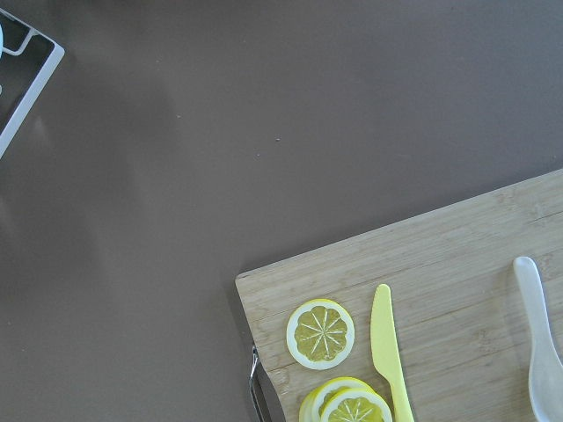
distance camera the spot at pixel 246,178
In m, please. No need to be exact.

0.36 meters.

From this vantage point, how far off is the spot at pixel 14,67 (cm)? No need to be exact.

About 35 centimeters from the camera.

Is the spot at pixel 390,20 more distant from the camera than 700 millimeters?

No

